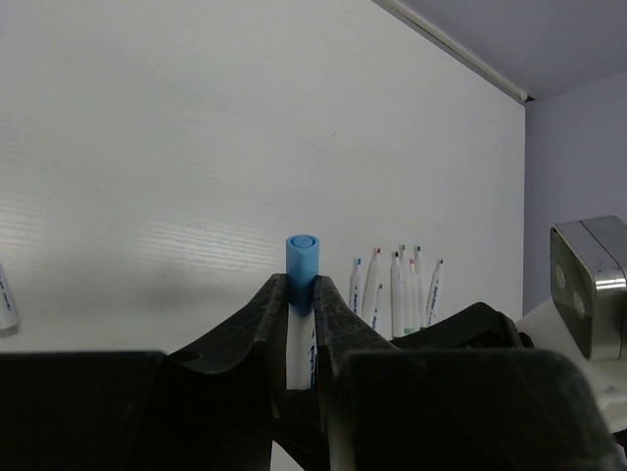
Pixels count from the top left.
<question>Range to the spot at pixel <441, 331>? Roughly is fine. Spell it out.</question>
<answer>eighteen centimetres</answer>
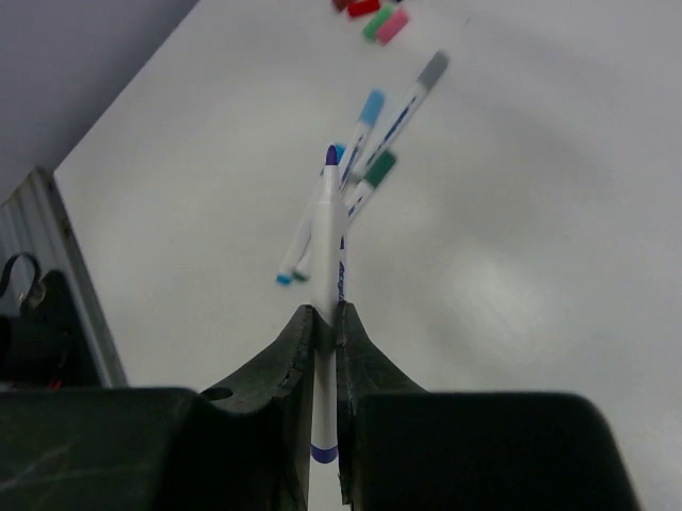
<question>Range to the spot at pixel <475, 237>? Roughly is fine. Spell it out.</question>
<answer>twenty-eight centimetres</answer>
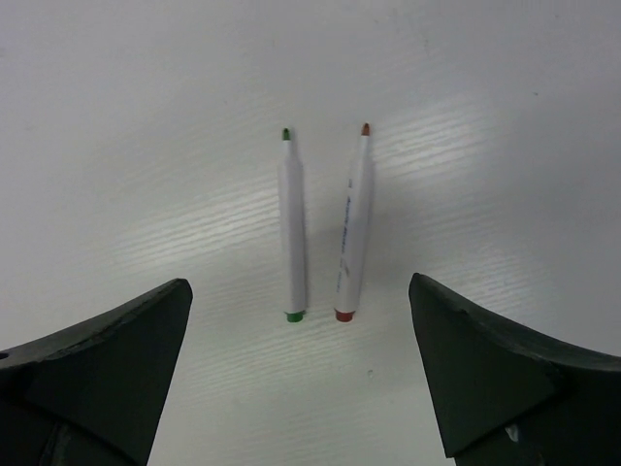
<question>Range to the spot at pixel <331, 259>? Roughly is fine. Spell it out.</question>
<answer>twenty-two centimetres</answer>
